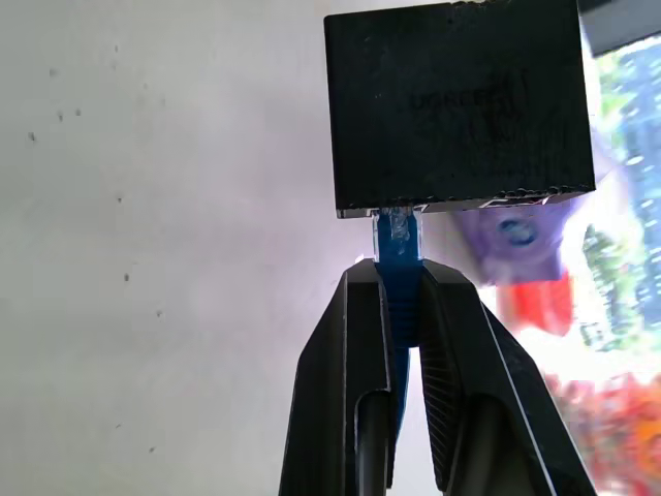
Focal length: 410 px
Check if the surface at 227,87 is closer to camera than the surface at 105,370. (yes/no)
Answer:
no
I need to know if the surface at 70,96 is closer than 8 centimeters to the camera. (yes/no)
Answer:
no
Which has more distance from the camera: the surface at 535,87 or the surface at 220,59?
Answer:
the surface at 220,59
